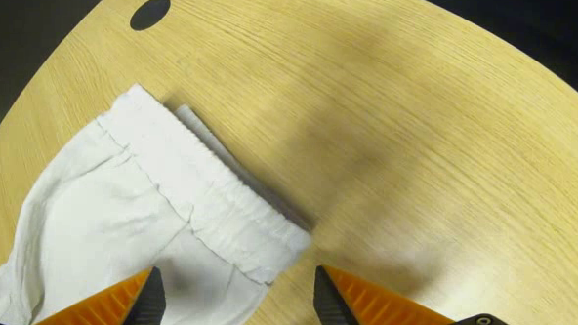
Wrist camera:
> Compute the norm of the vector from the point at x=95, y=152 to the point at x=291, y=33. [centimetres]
18.6 centimeters
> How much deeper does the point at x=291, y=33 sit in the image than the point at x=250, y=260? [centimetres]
Around 6.1 centimeters deeper.
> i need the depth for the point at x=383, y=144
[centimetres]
That's 19.2 centimeters.
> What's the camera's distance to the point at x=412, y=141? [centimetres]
Maybe 18.8 centimeters.
